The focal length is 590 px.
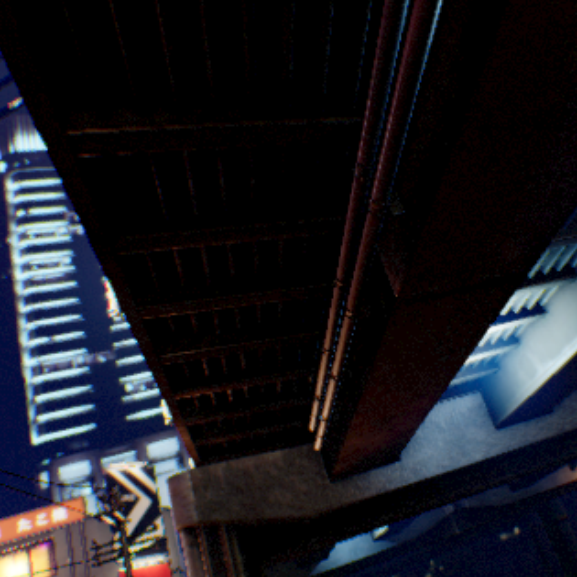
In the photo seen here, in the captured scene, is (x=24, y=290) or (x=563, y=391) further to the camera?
(x=24, y=290)

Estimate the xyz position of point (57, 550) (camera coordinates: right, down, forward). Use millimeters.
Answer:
(-9547, 11393, 26997)

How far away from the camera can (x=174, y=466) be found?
185 feet

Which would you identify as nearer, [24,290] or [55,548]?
[55,548]

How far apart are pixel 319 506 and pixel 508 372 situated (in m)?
6.54

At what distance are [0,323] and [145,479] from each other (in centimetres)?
3951

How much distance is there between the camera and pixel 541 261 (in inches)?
444

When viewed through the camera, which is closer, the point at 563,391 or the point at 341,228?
the point at 341,228

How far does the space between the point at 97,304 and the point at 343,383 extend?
185ft

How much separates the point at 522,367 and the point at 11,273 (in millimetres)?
61609

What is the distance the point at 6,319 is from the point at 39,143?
22.8 m

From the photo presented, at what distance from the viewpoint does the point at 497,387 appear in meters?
16.7

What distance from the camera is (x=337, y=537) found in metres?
17.1

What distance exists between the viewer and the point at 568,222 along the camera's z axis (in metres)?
10.2

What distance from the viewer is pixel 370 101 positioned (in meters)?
6.03

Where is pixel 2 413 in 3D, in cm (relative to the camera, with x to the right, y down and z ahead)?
(-2510, 1172, 5904)

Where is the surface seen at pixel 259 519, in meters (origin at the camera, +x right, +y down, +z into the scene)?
(-0.68, 6.34, 16.06)

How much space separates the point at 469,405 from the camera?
58.1 ft

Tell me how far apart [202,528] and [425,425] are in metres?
6.95

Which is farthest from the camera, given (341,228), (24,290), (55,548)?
(24,290)

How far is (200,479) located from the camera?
1665 cm

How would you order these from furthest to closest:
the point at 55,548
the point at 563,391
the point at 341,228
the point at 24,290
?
1. the point at 24,290
2. the point at 55,548
3. the point at 563,391
4. the point at 341,228

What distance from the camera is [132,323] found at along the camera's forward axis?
373 inches
